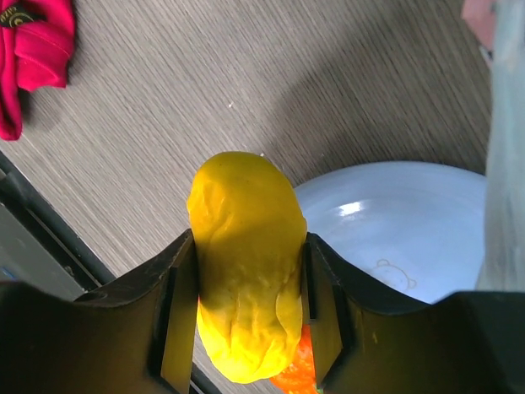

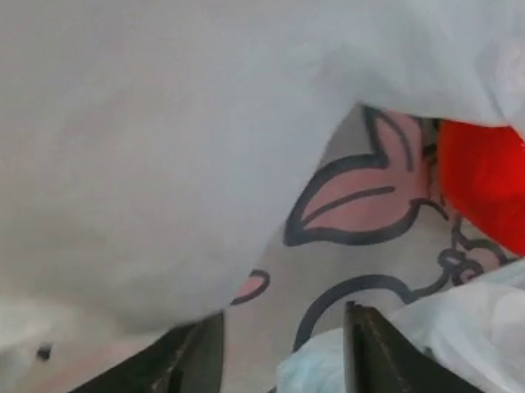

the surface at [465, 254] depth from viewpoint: 22.4 cm
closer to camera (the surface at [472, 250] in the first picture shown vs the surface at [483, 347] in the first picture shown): The surface at [483, 347] in the first picture shown
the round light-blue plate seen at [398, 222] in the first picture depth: 19.4 cm
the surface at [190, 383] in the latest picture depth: 9.8 cm
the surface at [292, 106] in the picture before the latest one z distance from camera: 18.4 cm
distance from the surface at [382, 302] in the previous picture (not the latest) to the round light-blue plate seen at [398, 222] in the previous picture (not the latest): 13.9 cm
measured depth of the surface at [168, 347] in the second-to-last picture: 8.0 cm
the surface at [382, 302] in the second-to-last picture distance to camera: 6.7 cm
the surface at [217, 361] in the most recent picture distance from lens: 13.0 cm
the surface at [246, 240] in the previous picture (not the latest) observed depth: 12.0 cm
